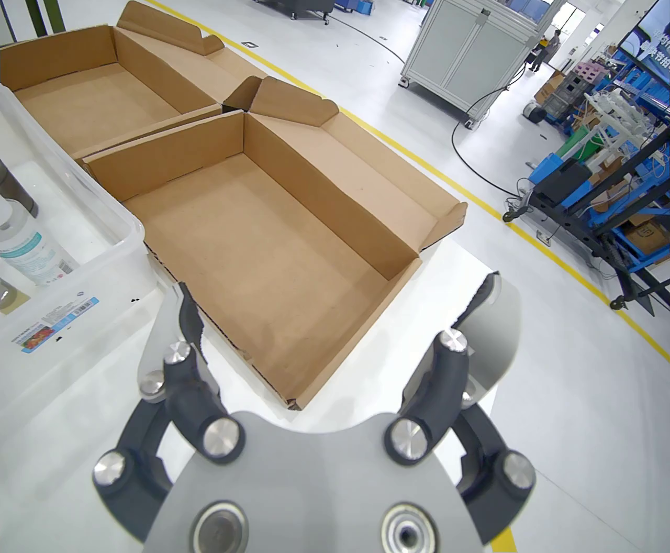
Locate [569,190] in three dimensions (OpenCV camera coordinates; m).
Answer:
(1.561, -0.491, 1.495)

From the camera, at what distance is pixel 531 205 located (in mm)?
1594

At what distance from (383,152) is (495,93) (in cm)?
244.2

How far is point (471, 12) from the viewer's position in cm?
192.0

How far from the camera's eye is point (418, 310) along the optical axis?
34.8 centimetres

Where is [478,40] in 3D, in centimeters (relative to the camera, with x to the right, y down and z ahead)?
(132.9, -199.1, 201.4)

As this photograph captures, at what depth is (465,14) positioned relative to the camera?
1.956m

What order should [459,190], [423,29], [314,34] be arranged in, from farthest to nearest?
[314,34], [423,29], [459,190]

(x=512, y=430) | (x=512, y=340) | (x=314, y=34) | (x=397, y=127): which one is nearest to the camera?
(x=512, y=340)

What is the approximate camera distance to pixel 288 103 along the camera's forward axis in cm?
40.9

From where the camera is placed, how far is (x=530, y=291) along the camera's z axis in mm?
1374

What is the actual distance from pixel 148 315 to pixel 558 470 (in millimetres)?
1506

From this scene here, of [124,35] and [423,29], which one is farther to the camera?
[423,29]

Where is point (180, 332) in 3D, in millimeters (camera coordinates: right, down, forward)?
(-54, 24, 90)

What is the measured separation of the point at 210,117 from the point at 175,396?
1.275 feet

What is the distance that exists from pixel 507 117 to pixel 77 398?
4.181m

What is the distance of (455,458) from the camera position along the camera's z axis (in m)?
0.262

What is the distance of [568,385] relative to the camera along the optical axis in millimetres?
1114

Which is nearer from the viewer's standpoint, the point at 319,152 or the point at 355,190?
the point at 355,190

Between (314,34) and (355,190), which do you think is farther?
(314,34)

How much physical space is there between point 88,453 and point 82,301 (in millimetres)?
130

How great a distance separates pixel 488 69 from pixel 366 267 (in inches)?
104.81

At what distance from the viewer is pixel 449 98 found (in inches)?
87.41
